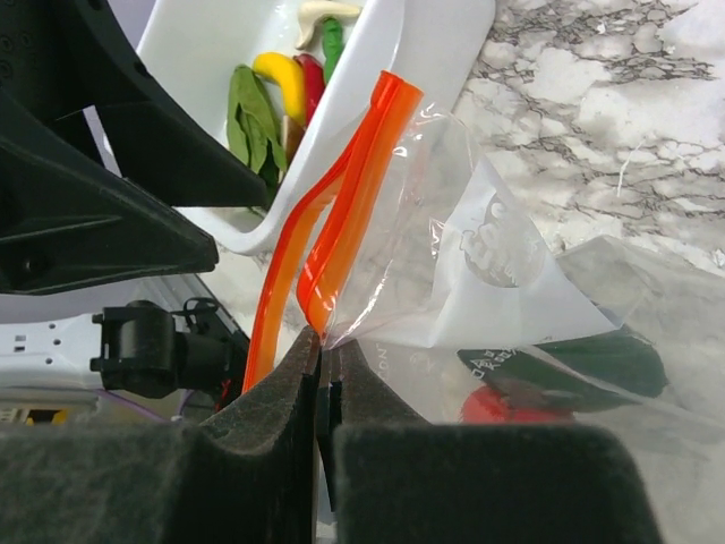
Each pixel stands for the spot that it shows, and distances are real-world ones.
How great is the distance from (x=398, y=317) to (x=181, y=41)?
0.620m

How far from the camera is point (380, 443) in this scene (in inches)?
1.31

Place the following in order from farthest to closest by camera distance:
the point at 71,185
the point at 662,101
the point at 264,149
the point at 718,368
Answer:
the point at 264,149 > the point at 662,101 > the point at 718,368 > the point at 71,185

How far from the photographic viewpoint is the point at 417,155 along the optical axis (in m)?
0.130

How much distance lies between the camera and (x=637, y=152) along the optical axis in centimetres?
33.0

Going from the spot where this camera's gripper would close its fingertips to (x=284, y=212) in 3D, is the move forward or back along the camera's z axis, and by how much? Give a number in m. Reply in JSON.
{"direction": "forward", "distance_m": 0.182}

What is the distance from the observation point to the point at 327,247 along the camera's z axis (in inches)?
4.74

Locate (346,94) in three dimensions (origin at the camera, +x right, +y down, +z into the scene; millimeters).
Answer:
(-11, -117, 325)

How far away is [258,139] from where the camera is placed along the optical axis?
1.752 feet

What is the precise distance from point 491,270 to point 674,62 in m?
0.290

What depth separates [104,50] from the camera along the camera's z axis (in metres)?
0.201

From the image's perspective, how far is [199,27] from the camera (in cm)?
62.2

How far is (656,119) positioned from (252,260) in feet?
1.407

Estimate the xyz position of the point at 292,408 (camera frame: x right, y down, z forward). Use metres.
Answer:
(-0.012, 0.023, 0.083)

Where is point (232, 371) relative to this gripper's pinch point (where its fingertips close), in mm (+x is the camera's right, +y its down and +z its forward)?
(-136, 93, 402)

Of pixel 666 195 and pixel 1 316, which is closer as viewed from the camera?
pixel 666 195

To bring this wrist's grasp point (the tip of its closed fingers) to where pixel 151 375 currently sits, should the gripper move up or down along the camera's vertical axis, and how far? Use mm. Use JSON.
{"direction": "down", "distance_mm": 81}

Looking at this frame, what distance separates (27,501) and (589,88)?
0.408 meters

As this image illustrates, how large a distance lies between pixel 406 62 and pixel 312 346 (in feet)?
0.941

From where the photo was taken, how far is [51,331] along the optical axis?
44.5 cm

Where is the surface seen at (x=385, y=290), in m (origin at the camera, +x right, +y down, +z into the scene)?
(0.006, 0.005, 0.127)

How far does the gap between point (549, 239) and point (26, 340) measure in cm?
45.4

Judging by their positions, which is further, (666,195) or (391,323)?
(666,195)

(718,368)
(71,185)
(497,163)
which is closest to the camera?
(71,185)

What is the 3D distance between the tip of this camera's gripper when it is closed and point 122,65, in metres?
0.152

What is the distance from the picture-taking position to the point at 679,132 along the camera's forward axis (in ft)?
1.037

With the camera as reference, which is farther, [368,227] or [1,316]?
[1,316]
